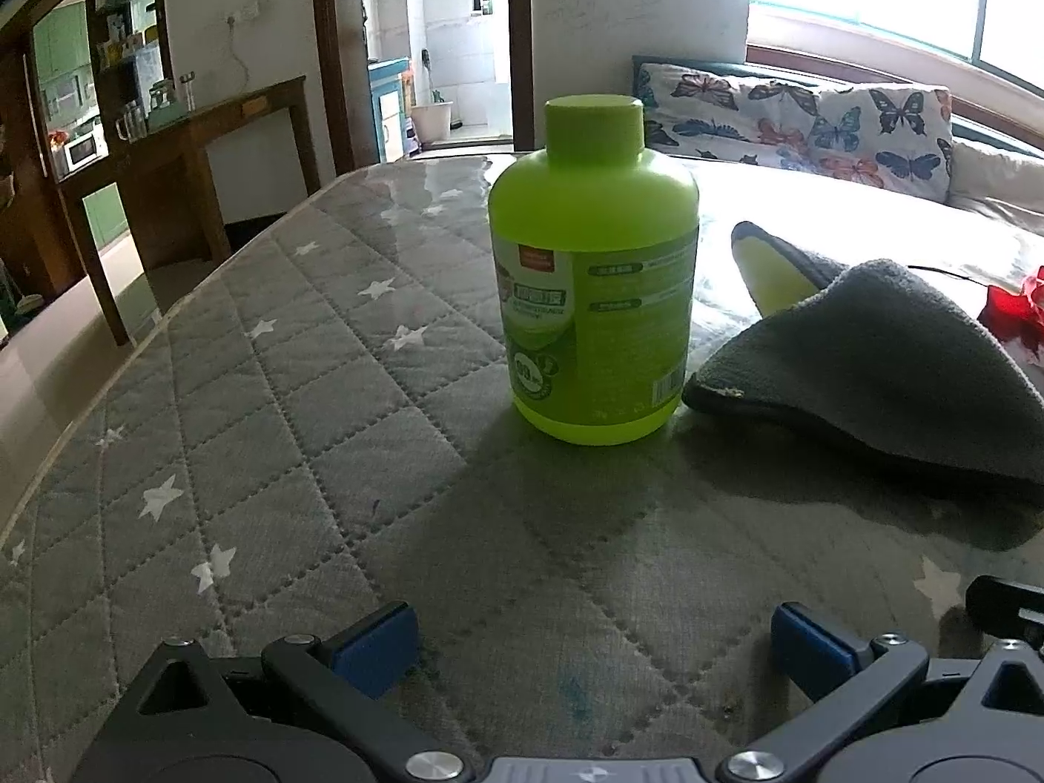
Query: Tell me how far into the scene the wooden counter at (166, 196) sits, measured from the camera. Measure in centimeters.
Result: 169.0 centimeters
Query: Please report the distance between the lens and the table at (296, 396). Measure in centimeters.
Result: 22.7 centimeters
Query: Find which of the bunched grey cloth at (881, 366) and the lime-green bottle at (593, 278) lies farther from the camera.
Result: the bunched grey cloth
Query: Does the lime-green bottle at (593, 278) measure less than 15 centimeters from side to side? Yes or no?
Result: yes
